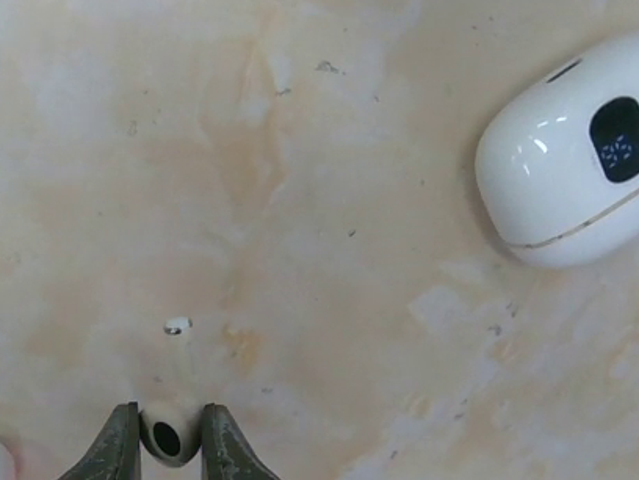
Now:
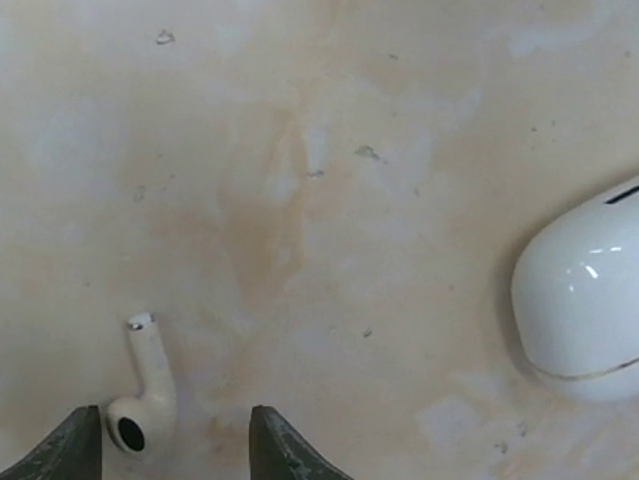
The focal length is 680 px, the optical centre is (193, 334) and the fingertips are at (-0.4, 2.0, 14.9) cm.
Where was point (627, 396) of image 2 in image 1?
[595, 257]
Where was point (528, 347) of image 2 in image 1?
[498, 226]
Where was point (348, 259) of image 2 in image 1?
[323, 166]
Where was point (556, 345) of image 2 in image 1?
[519, 218]
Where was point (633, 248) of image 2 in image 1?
[573, 117]
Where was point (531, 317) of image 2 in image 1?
[494, 197]
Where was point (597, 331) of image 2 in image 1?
[553, 198]
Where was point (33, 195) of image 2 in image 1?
[43, 140]
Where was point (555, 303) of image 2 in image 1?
[511, 179]
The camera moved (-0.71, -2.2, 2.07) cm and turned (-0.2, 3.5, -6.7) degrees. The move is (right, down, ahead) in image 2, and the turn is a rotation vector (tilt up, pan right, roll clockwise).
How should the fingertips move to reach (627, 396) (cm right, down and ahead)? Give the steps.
Match in image 1: (595, 257)
Lens distortion: small
With the camera's turn undone = (595, 257) rotated by (0.2, -3.5, 6.7) degrees = (547, 301)
Shift in y = 301 - 396 = -95 px
Pixels from centre = 301 - 334 = -33 px
Depth = (focal length * move down - pixels from centre * move ahead) / shift = (680 * (-2.2) - (-33) * 2.07) / (-95) = (-1496 - (-68.31)) / (-95) = -1427.69 / (-95) = 15.0 cm
Right of the camera: about 9.7 cm
Down from the camera: about 1.4 cm
From the fingertips = (right, down, depth) - fingertips = (9.7, 1.4, 15.0) - (-0.4, 2.0, 14.9) = (10.1, -0.6, 0.1) cm
Between the fingers? no
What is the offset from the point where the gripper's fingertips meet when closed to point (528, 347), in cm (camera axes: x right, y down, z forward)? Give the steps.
Match in image 1: (498, 226)
Lens distortion: small
With the camera's turn undone = (498, 226) rotated by (0.2, -3.5, 6.7) degrees = (460, 259)
Shift in y = 259 - 347 = -88 px
Pixels from centre = 259 - 334 = -75 px
Depth = (focal length * move down - pixels from centre * move ahead) / shift = (680 * (-2.2) - (-75) * 2.07) / (-88) = (-1496 - (-155.25)) / (-88) = -1340.75 / (-88) = 15.2 cm
Right of the camera = (x - centre x) * depth / focal length = (528 - 193) * 15.2 / 680 = 7.5 cm
Down from the camera = (y - centre y) * depth / focal length = (347 - 334) * 15.2 / 680 = 0.3 cm
From the fingertips = (right, down, depth) - fingertips = (7.5, 0.3, 15.2) - (-0.4, 2.0, 14.9) = (7.9, -1.7, 0.3) cm
Between the fingers? no
